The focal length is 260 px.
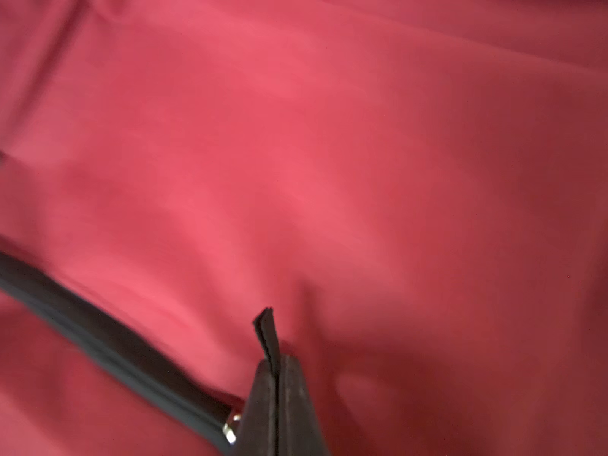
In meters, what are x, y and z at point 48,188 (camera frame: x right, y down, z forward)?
(-0.120, -0.017, 0.107)

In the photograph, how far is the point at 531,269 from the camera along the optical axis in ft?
0.32

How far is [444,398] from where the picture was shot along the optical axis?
0.09m

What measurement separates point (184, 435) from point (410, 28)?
0.599ft

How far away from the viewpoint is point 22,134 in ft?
0.38

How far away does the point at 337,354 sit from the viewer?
0.10 m

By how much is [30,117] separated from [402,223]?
7.31 inches

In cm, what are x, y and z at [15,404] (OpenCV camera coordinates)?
(-10.3, 5.9, 8.1)

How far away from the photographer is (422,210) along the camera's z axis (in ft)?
0.34

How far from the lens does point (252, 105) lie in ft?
0.38

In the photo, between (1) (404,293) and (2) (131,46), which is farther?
(2) (131,46)

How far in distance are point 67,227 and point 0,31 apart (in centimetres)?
12.1

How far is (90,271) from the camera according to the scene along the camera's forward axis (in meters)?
0.10

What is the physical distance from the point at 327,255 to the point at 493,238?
5.9cm

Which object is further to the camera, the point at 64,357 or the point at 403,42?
the point at 403,42

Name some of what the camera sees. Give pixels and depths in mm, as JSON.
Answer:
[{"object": "zipper", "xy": [93, 328], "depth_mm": 92}]

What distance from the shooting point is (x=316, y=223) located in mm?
102

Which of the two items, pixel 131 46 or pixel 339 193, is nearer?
pixel 339 193
